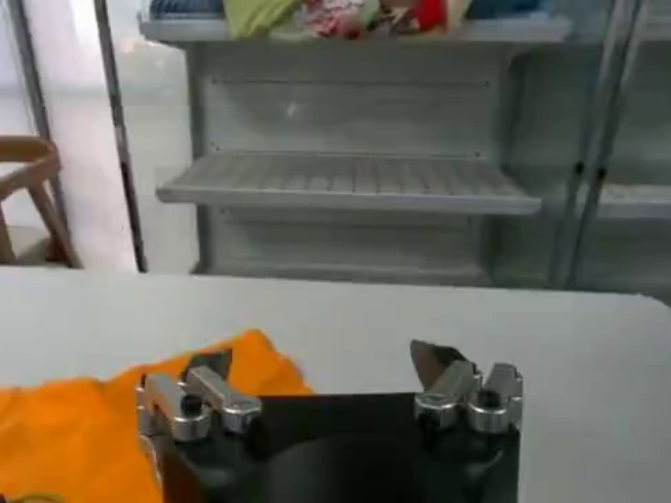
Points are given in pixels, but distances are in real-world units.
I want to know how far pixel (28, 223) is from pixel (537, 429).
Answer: approx 202.6cm
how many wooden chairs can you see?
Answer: there's one wooden chair, partly in view on the left.
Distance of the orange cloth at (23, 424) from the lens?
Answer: Maybe 30.9cm.
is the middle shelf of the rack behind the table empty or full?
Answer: it's empty
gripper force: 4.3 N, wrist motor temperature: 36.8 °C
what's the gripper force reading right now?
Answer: the gripper force is 4.3 N.
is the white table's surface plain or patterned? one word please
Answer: plain
